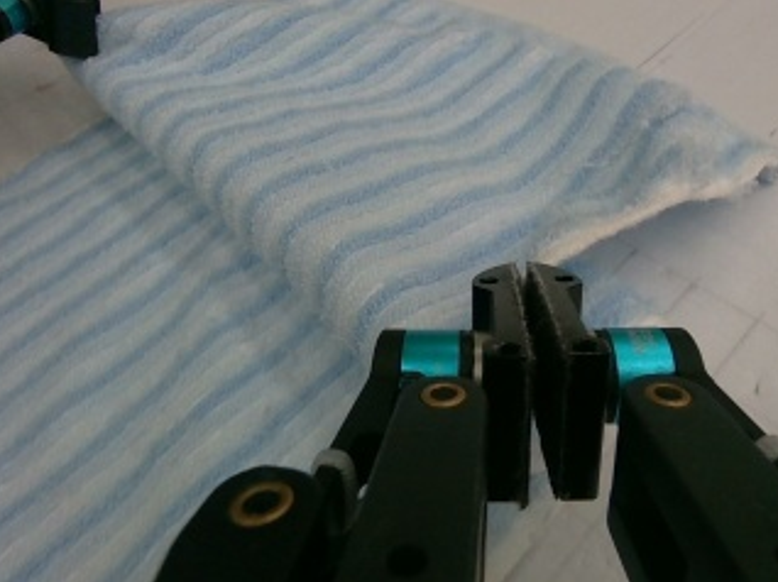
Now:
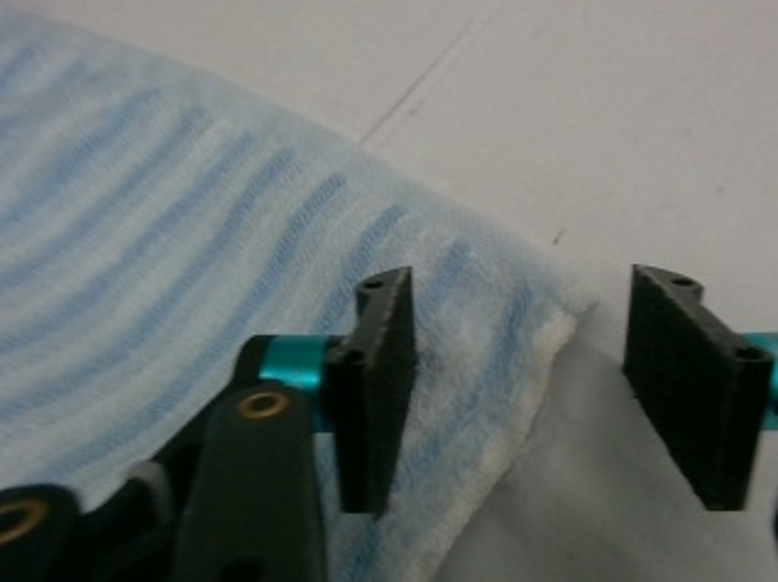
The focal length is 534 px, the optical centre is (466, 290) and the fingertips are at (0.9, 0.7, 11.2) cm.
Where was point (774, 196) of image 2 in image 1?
out of view
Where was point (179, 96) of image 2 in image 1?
[509, 35]
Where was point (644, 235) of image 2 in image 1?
out of view
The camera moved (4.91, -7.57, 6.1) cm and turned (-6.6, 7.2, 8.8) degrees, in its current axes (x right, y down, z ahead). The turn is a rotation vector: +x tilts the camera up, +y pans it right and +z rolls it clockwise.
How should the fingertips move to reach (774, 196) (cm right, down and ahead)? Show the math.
Same point in image 1: out of view, so can't triangulate
Estimated depth ≈ 12.1 cm
Right of the camera = (x − centre x) × depth ÷ focal length = (774 − 466) × 12.1 ÷ 534 = 7.0 cm
Down from the camera = (y − centre y) × depth ÷ focal length = (196 − 290) × 12.1 ÷ 534 = -2.1 cm
Offset = (right, down, depth) − fingertips = (7.0, -2.1, 12.1) − (0.9, 0.7, 11.2) = (6.1, -2.8, 0.9) cm
Between the fingers? no
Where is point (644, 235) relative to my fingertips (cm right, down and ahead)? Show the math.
Same point in image 1: out of view, so can't triangulate
Estimated depth ≈ 12.0 cm
Right of the camera = (x − centre x) × depth ÷ focal length = (644 − 466) × 12.0 ÷ 534 = 4.0 cm
Down from the camera = (y − centre y) × depth ÷ focal length = (235 − 290) × 12.0 ÷ 534 = -1.2 cm
Offset = (right, down, depth) − fingertips = (4.0, -1.2, 12.0) − (0.9, 0.7, 11.2) = (3.1, -1.9, 0.8) cm
Between the fingers? maybe
